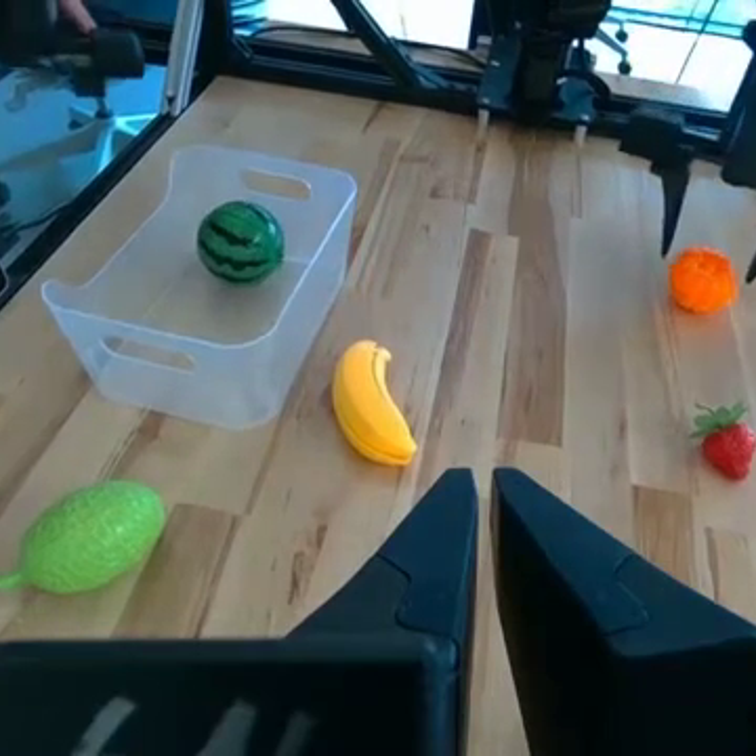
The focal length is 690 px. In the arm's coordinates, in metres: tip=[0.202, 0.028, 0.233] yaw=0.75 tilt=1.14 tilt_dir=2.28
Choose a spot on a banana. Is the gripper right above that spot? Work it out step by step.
Banana: at (372, 421)
Spot straight below the gripper: below the image
Gap right in the image ≈ -0.018 m
Gap up in the image ≈ 0.208 m
Image right, in the arm's axes = (cos(yaw), sin(yaw)) = (cos(0.75), sin(0.75)) = (0.732, 0.682)
Image up, in the arm's axes = (-sin(yaw), cos(yaw)) = (-0.682, 0.732)
Move = gap right · image right + gap up · image up = -0.018 · (0.732, 0.682) + 0.208 · (-0.682, 0.732) = (-0.155, 0.140) m
Target = tip + move = (0.202, 0.028) + (-0.155, 0.140) = (0.047, 0.168) m
Length of the move = √((-0.155)² + 0.140²) = 0.209 m
Lined up (within 0.02 m)? 0.209 ≥ 0.02, so no
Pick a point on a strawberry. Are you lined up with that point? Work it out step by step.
Strawberry: at (727, 437)
Spot straight below the gripper: below the image
Gap right in the image ≈ 0.207 m
Gap up in the image ≈ 0.217 m
Image right, in the arm's axes = (cos(yaw), sin(yaw)) = (cos(0.75), sin(0.75)) = (0.732, 0.682)
Image up, in the arm's axes = (-sin(yaw), cos(yaw)) = (-0.682, 0.732)
Move = gap right · image right + gap up · image up = 0.207 · (0.732, 0.682) + 0.217 · (-0.682, 0.732) = (0.004, 0.300) m
Target = tip + move = (0.202, 0.028) + (0.004, 0.300) = (0.206, 0.328) m
Length of the move = √(0.004² + 0.300²) = 0.300 m
Lined up (within 0.02 m)? 0.300 ≥ 0.02, so no
